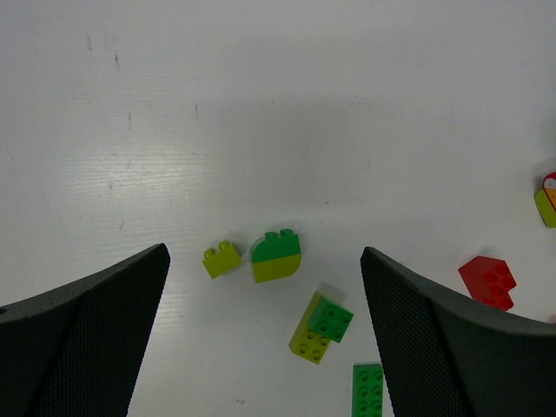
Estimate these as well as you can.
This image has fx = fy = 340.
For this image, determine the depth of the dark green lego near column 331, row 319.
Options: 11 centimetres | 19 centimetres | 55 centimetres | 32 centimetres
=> 32 centimetres
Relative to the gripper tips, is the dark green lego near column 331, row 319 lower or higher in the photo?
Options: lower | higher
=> lower
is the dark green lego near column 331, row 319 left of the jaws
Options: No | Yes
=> No
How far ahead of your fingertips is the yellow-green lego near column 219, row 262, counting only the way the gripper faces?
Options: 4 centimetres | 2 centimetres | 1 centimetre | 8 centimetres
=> 8 centimetres
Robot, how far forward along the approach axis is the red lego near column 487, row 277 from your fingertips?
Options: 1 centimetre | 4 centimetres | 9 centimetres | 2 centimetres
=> 9 centimetres
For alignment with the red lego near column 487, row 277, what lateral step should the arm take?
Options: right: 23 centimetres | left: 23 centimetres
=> right: 23 centimetres
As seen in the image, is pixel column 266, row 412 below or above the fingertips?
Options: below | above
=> below
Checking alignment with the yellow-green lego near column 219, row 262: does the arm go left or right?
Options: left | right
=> left
